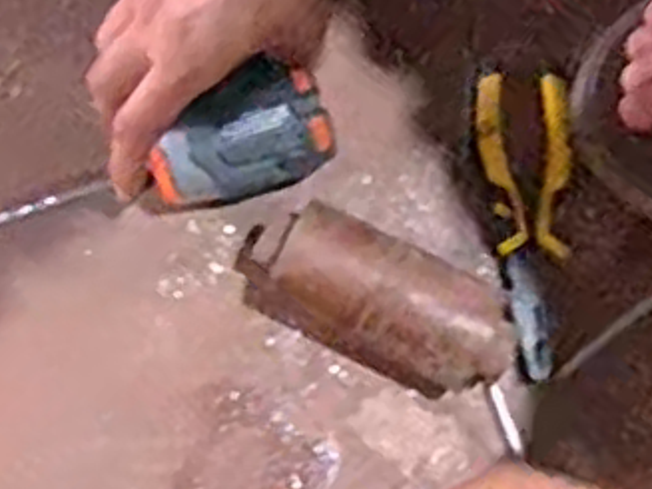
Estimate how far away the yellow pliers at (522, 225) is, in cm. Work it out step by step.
Opposite edges: (504, 73), (524, 378)
Actual size across the view: about 16.6 cm
Apparent size = sqrt((524 - 504)^2 + (378 - 73)^2) = 306 px
Focal length: about 1170 px
Depth = focal length * actual size / apparent size = 1170 * 16.6 / 306 = 63.5 cm
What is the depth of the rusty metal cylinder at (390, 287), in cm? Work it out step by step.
Opposite edges: (246, 235), (510, 367)
Actual size across the view: about 15.1 cm
Apparent size = sqrt((510 - 246)^2 + (367 - 235)^2) = 295 px
Depth = focal length * actual size / apparent size = 1170 * 15.1 / 295 = 59.9 cm
